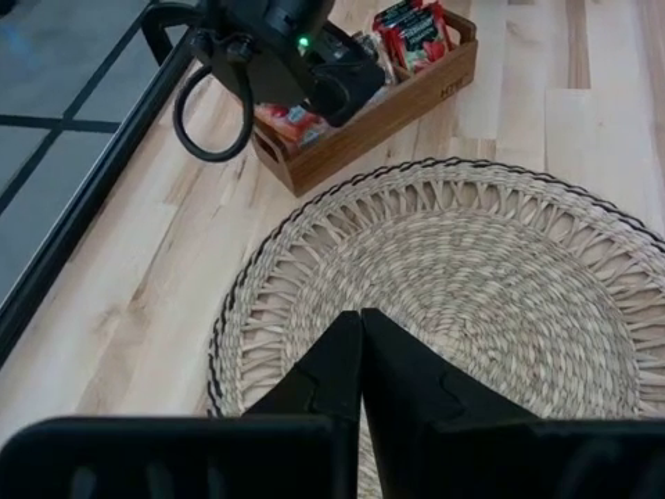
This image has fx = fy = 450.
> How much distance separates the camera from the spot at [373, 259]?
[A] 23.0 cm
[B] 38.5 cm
B
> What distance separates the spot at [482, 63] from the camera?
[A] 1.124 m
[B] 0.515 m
B
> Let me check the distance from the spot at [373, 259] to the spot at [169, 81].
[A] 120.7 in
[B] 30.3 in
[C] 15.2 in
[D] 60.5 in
C
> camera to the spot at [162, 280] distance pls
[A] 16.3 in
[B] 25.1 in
A
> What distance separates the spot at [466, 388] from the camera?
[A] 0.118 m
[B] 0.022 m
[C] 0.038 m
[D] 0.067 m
D
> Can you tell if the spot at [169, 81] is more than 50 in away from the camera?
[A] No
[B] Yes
A
